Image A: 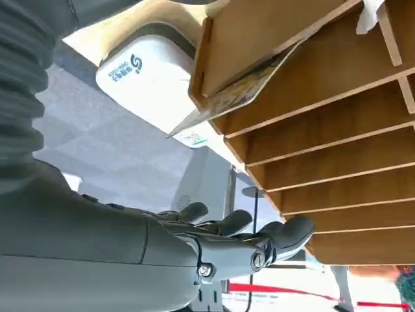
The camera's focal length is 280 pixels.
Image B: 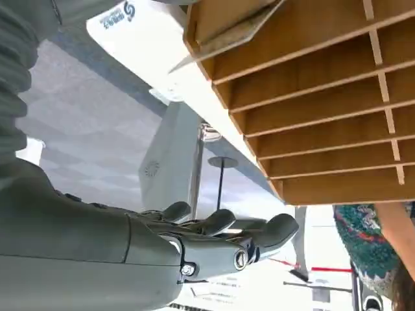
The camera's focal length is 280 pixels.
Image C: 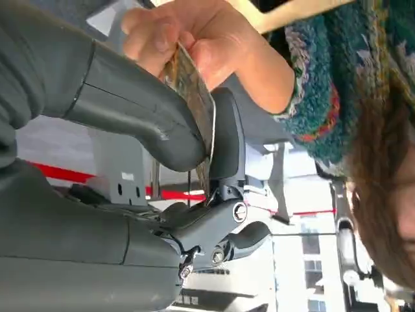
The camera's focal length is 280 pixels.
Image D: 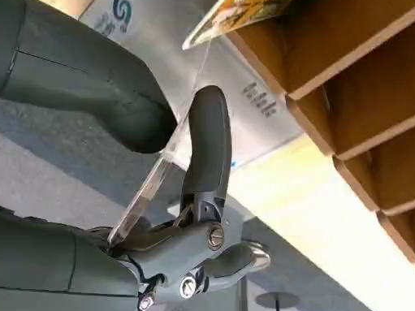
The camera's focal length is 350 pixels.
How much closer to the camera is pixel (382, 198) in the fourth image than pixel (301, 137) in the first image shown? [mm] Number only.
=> 40
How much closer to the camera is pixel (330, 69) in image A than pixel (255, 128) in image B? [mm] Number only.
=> 80
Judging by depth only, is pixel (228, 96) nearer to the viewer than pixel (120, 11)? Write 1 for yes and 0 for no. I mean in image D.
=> 0
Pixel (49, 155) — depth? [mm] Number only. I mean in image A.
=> 2433
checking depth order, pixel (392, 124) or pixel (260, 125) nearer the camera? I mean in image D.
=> pixel (392, 124)
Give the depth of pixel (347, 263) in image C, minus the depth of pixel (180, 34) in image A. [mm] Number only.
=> 1406
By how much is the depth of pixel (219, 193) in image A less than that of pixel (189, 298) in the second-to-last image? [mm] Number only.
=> 3624
